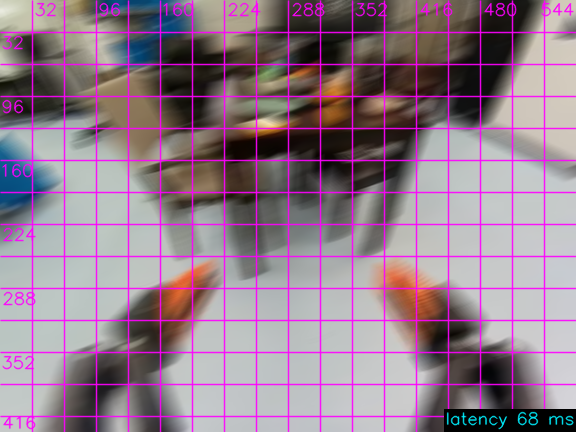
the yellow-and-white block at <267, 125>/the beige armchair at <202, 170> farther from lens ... beige armchair
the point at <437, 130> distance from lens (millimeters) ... 2894
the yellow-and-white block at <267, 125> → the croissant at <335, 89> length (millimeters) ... 459
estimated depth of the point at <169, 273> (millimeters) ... 1127
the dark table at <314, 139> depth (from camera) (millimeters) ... 700
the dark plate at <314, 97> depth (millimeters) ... 988
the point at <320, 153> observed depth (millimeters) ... 1238
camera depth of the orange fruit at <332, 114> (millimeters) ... 723
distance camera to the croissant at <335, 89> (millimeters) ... 919
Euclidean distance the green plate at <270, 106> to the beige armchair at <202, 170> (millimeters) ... 442
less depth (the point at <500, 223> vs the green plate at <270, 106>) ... green plate at <270, 106>
